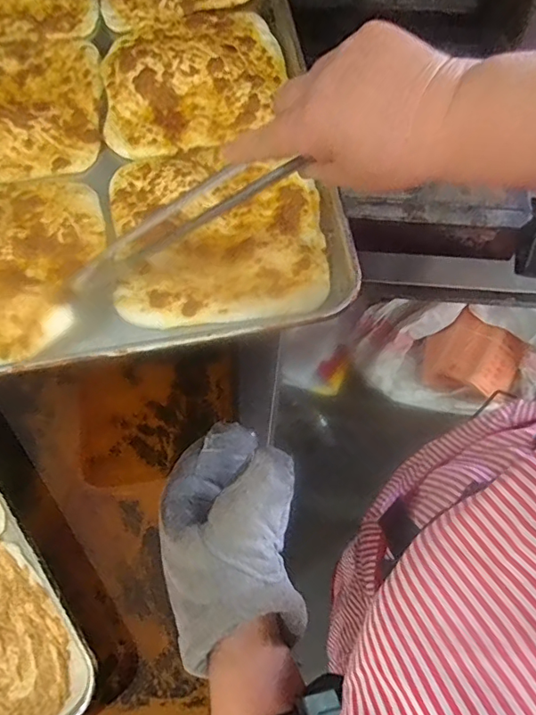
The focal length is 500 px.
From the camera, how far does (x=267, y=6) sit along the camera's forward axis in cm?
59.1

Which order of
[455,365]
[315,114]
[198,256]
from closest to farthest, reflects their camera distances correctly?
1. [315,114]
2. [198,256]
3. [455,365]

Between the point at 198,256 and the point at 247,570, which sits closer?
the point at 247,570

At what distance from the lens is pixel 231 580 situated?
311 millimetres

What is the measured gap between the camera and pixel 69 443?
0.62 meters

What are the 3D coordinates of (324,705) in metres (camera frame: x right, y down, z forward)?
(0.035, 0.214, 0.299)

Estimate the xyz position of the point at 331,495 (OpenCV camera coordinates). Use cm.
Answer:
(16.9, 36.7, 131.8)

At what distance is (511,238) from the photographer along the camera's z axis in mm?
481

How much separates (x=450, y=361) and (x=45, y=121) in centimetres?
89.3

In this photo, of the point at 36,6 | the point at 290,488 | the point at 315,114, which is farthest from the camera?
the point at 36,6

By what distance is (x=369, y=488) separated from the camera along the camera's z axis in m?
1.32

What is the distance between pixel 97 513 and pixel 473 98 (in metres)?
0.54

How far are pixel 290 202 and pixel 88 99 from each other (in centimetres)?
25.4

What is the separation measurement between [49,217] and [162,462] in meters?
0.29

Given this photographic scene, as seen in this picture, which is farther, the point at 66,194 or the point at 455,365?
the point at 455,365

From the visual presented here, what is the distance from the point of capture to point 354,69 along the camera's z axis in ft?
0.87

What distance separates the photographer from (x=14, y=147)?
1.673 feet

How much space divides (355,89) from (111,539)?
1.642 feet

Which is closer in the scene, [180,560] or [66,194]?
[180,560]

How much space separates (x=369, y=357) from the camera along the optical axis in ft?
3.70

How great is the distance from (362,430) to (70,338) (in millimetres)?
991

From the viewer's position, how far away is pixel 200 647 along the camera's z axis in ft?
0.99

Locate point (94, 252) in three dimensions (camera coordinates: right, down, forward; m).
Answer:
(-0.157, -0.093, 0.463)
